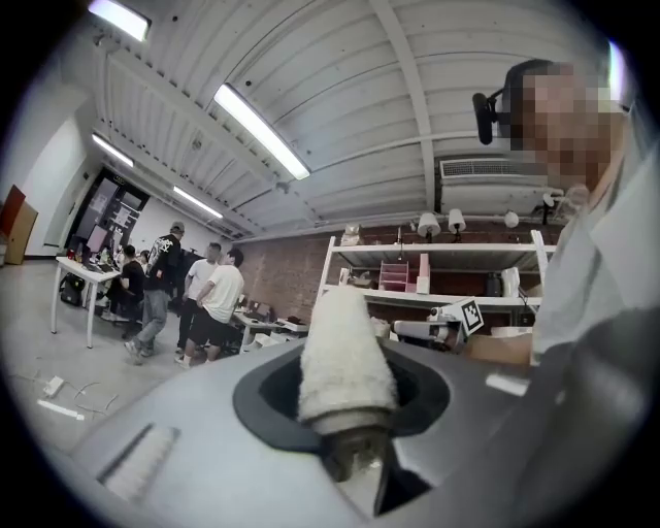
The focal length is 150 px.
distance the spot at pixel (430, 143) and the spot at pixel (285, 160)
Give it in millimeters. Roughly 1409 millimeters
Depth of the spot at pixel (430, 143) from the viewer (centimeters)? Roughly 107.0 centimeters
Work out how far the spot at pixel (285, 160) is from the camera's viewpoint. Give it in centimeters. Roughly 139.3 centimeters
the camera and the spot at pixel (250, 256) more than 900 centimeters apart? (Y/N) N
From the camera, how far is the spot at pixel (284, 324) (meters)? Roughly 1.915 meters
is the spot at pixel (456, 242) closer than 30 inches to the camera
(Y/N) N
